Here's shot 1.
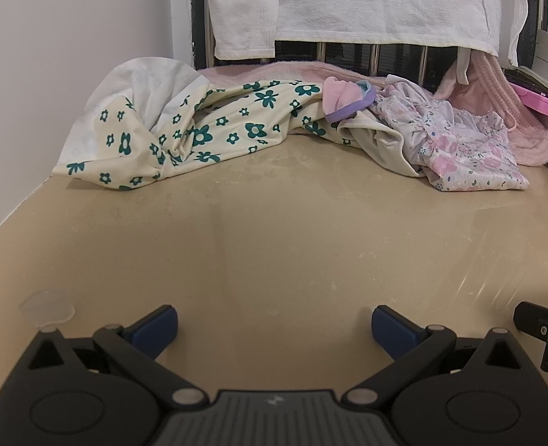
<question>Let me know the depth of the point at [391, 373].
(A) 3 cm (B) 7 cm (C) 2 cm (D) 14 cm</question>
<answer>B</answer>
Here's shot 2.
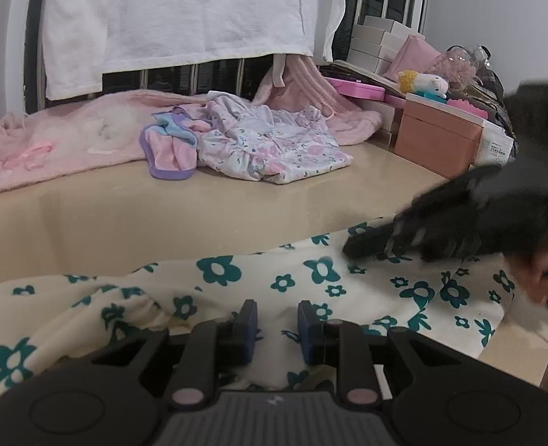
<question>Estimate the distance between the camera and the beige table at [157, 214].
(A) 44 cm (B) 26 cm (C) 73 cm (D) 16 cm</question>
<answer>B</answer>
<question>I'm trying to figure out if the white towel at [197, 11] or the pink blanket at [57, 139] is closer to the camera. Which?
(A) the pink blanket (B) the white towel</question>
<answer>A</answer>
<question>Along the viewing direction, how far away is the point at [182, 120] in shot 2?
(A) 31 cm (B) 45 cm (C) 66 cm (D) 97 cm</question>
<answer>B</answer>
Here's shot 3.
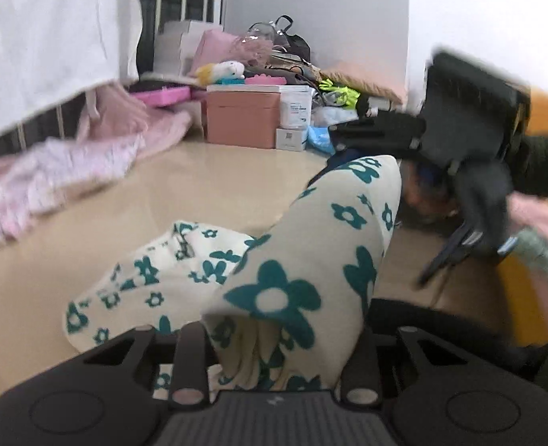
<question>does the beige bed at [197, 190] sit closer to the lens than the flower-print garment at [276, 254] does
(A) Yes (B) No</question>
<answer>B</answer>
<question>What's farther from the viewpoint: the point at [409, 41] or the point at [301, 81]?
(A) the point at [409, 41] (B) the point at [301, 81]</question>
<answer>A</answer>
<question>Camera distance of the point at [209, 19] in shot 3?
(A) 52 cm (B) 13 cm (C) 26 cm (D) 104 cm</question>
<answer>D</answer>
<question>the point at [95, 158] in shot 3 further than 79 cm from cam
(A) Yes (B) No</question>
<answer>B</answer>
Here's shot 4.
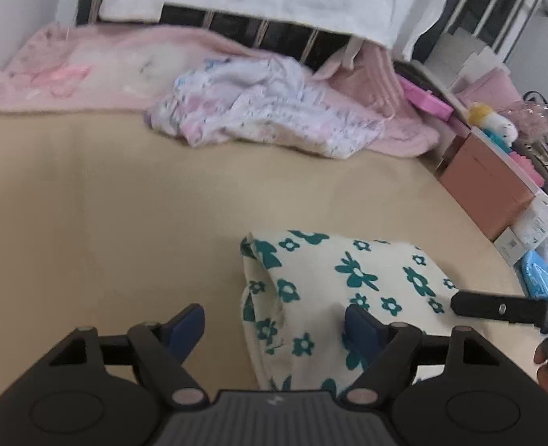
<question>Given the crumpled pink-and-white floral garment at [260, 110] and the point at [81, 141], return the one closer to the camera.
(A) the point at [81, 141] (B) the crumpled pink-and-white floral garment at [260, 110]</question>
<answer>A</answer>
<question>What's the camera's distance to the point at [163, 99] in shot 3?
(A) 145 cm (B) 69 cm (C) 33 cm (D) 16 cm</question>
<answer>B</answer>
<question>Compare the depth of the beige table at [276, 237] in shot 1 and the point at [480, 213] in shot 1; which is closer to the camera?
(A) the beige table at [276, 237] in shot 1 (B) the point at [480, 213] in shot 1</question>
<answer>A</answer>
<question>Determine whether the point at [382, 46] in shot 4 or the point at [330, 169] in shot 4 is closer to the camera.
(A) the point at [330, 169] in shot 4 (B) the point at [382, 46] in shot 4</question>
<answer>A</answer>
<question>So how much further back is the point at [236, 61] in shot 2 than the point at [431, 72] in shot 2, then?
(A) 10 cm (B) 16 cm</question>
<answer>B</answer>
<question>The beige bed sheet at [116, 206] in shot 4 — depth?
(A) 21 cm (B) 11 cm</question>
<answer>A</answer>
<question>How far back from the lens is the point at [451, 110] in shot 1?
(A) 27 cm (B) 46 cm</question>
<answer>B</answer>
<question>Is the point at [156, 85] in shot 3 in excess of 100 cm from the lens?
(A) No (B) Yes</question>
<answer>A</answer>
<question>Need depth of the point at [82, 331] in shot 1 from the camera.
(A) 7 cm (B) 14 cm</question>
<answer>B</answer>
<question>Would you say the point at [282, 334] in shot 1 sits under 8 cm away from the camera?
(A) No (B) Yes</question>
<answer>A</answer>
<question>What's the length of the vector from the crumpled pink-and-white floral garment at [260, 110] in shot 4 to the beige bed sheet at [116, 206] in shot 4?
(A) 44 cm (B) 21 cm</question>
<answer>B</answer>
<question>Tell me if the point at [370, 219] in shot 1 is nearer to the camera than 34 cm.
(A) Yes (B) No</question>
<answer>A</answer>
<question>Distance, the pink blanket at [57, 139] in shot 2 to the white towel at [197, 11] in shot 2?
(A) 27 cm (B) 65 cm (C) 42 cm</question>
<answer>C</answer>
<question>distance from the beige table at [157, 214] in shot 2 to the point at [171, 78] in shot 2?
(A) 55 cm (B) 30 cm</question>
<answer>A</answer>
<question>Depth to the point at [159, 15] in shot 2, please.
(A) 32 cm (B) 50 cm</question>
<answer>B</answer>
